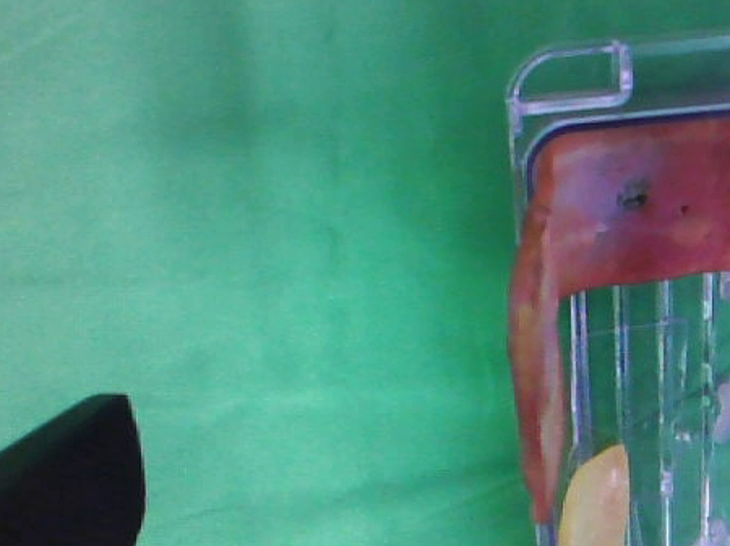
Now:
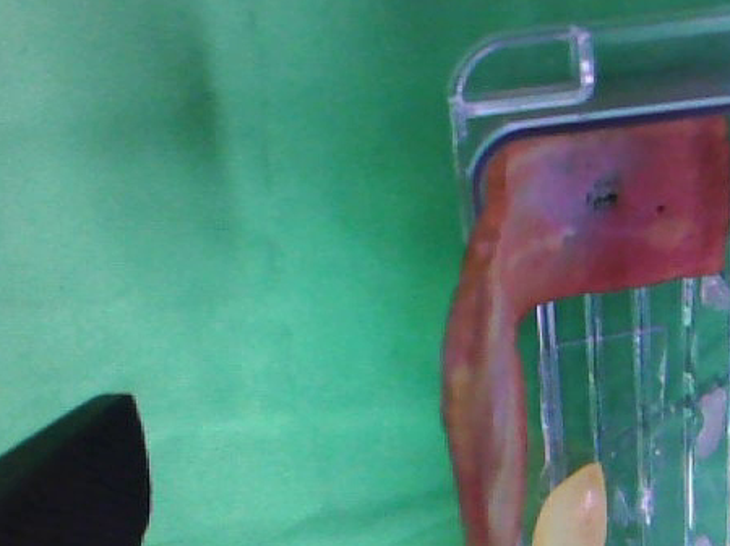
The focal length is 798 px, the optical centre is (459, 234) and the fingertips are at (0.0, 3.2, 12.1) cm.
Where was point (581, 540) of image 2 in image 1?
[605, 517]
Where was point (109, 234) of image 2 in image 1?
[191, 221]
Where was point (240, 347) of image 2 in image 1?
[303, 327]
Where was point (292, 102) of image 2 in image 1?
[360, 107]
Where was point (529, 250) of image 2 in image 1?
[567, 242]
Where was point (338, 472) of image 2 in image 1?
[384, 446]
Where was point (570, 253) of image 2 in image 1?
[602, 247]
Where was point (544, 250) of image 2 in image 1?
[579, 243]
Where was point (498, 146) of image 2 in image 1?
[548, 140]
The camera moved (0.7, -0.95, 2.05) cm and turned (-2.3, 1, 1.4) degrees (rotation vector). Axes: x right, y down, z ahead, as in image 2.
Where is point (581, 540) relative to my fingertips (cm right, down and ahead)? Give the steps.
In image 1: (605, 517)
Lens distortion: small
Without the rotation = (605, 517) rotated by (2.3, -1, -1.4) degrees = (595, 477)
Shift in y = 477 - 540 = -63 px
Pixels from centre = 477 - 234 = 243 px
Depth = (focal length × move down - pixels from centre × move ahead) / shift = (798 × (-0.95) - 243 × 2.05) / (-63) = (-758.1 - 498.15) / (-63) = -1256.25 / (-63) = 19.9 cm
Right of the camera = (x - centre x) × depth / focal length = (581 - 459) × 19.9 / 798 = 3.0 cm
Down from the camera = (y - centre y) × depth / focal length = (540 - 234) × 19.9 / 798 = 7.6 cm
From the fingertips = (right, down, depth) - fingertips = (3.0, 7.6, 19.9) - (0.0, 3.2, 12.1) = (3.0, 4.4, 7.8) cm
Between the fingers? no
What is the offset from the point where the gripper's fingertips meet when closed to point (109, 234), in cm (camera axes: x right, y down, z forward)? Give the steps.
In image 1: (191, 221)
Lens distortion: small
Without the rotation = (191, 221) rotated by (2.3, -1, -1.4) degrees = (174, 196)
Shift in x = 174 - 109 = 65 px
Pixels from centre = 174 - 459 = -285 px
Depth = (focal length × move right - pixels from centre × move ahead) / shift = (798 × 0.7 - (-285) × 2.05) / 65 = (558.6 - (-584.25)) / 65 = 1142.85 / 65 = 17.6 cm
Right of the camera = (x - centre x) × depth / focal length = (109 - 459) × 17.6 / 798 = -7.7 cm
Down from the camera = (y - centre y) × depth / focal length = (234 - 234) × 17.6 / 798 = 0.0 cm
From the fingertips = (right, down, depth) - fingertips = (-7.7, 0.0, 17.6) - (0.0, 3.2, 12.1) = (-7.7, -3.2, 5.5) cm
Between the fingers? no
